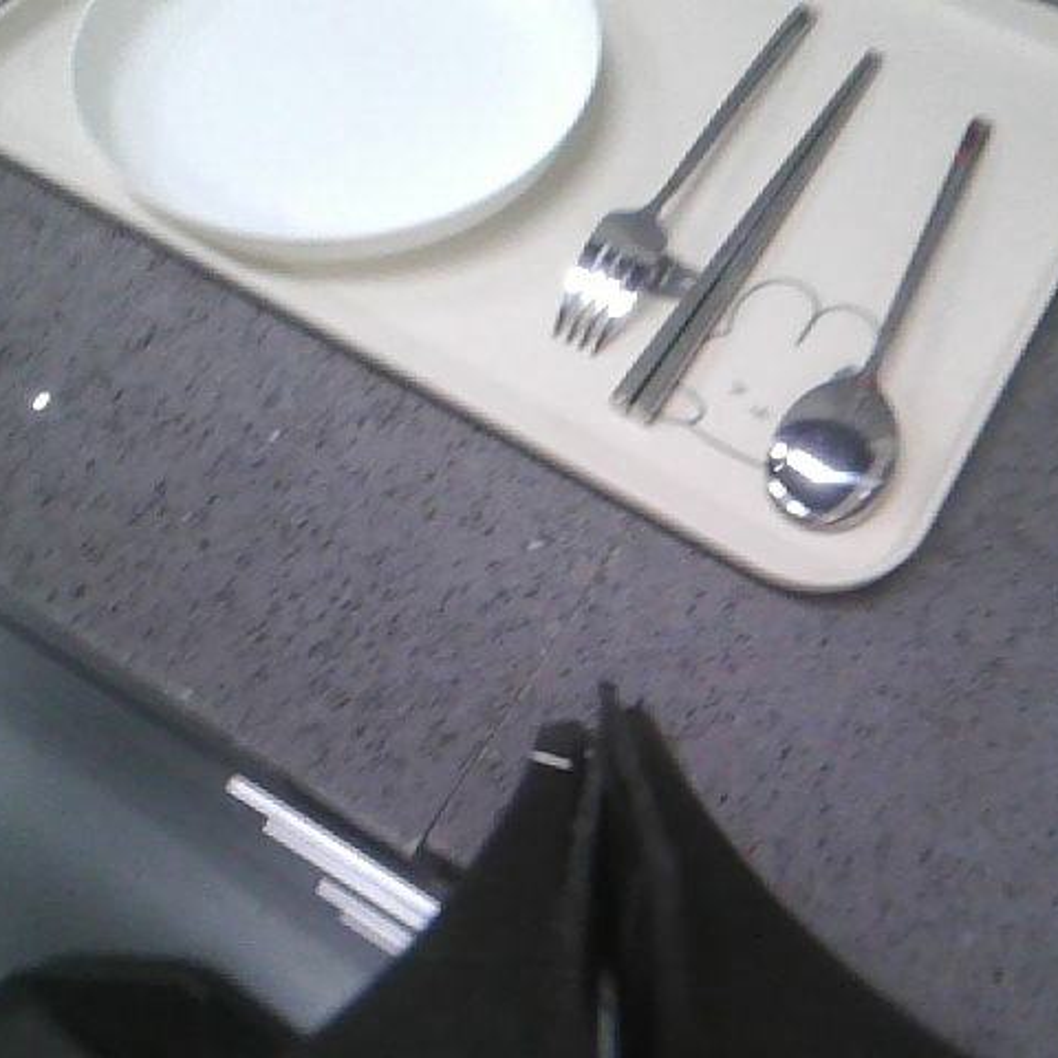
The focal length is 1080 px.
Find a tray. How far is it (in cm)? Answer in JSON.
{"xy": [1032, 245], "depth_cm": 37.5}
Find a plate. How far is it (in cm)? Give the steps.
Pixel: (338, 106)
Edge pixels: (89, 131), (574, 131)
Apparent size = 574 - 89 = 485 px
Real size ≈ 16.7 cm
Distance from the camera = focal length · real size / apparent size = 1080 · 16.7 / 485 = 37.2 cm
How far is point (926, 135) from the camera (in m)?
0.399
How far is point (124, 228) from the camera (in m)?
0.371
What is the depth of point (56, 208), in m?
0.375
